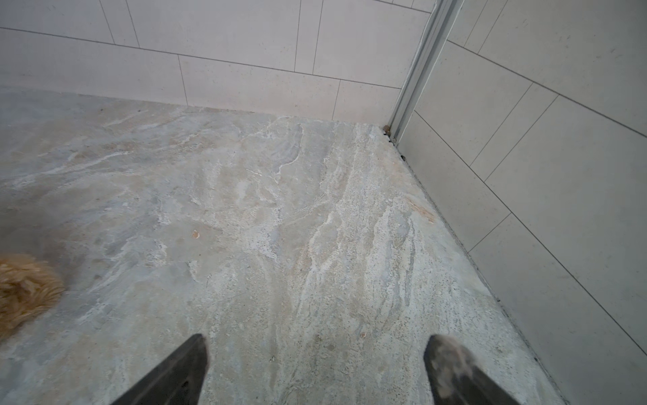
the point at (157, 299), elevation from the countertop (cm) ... 0.0
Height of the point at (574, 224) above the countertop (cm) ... 8.1
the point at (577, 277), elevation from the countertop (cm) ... 4.8
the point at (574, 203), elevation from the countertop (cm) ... 9.5
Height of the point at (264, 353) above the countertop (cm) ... 0.0
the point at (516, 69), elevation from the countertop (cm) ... 16.8
